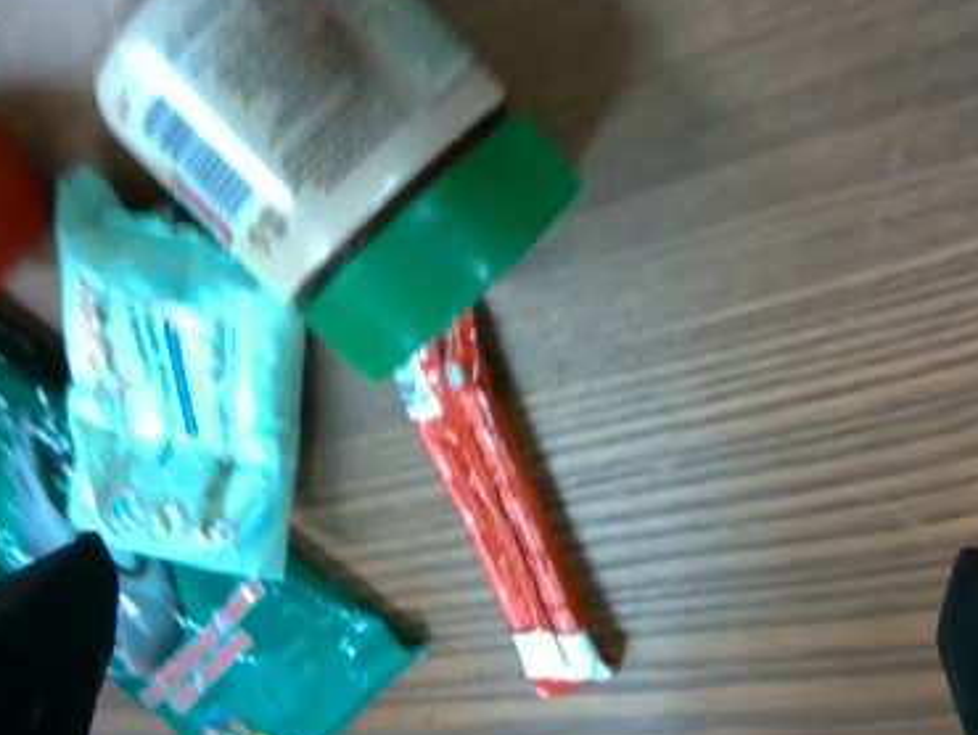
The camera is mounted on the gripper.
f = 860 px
(1) how much to nudge the hand left or right for the green-lidded jar at (300, 99)
(Unit: meters) No need to be exact.
Solution: left: 0.04
(2) how much left or right till im lined up with the green lid at (474, 220)
(Unit: meters) No need to be exact.
Solution: left: 0.01
(3) Distance from the jaw tips to the green-lidded jar at (300, 99) along the approach axis, in meters? No need to be exact.
Solution: 0.08
(4) In gripper-forward terms, how far away is the green lid at (474, 220) from the tips, in meters? No need to be exact.
Solution: 0.08
(5) What's the tool-frame vertical offset between the gripper's line and the green-lidded jar at (300, 99), in meters? No need to be exact.
Solution: up: 0.04
